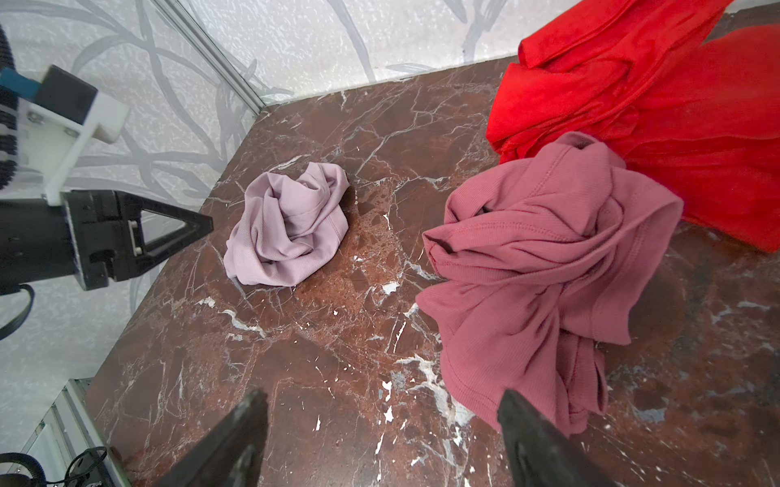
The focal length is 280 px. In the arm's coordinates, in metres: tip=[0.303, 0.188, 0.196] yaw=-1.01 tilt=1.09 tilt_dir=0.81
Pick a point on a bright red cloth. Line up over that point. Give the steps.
Bright red cloth: at (616, 75)
Spot straight below the gripper: (472, 419)
Offset right in the image ≈ 0.172 m
Offset up in the image ≈ 0.220 m
Image right, in the arm's axes = (cos(yaw), sin(yaw)) = (cos(-1.01), sin(-1.01)) = (0.532, -0.847)
Image up, in the arm's axes = (-sin(yaw), cos(yaw)) = (0.847, 0.532)
Move = offset right × image right + offset up × image up = 0.172 × (0.532, -0.847) + 0.220 × (0.847, 0.532) = (0.278, -0.029) m
New position = tip + move = (0.303, 0.188) + (0.278, -0.029) = (0.581, 0.159) m
Length of the move = √(0.278² + (-0.029)²) = 0.280 m
Lined up already (within 0.02 m)? 0.280 ≥ 0.02, so no
